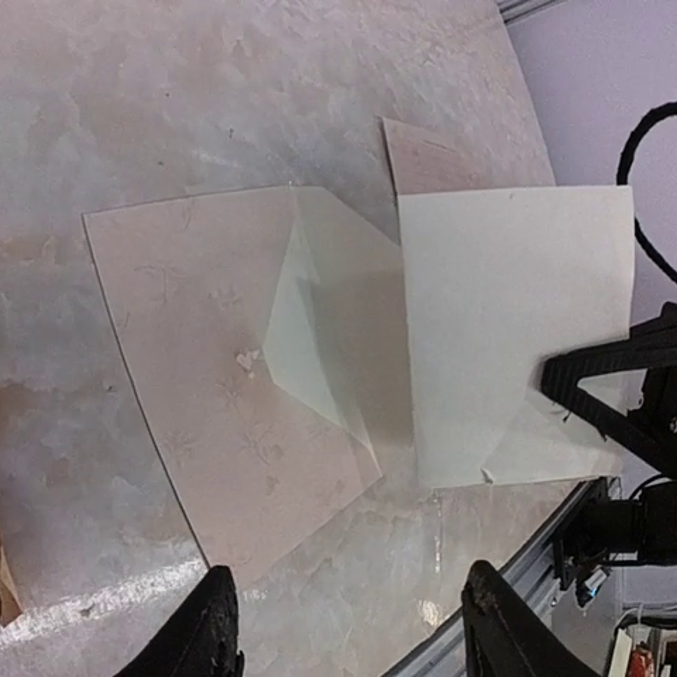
the pale pinkish envelope near (x=244, y=292) along-axis offset from fingertips (cm):
14.1
the pale pinkish envelope near (x=244, y=292) side relative to gripper (left/right):
left
the pale pinkish envelope near (x=244, y=292) height off gripper centerline, wrist view (cm):
1.0 up
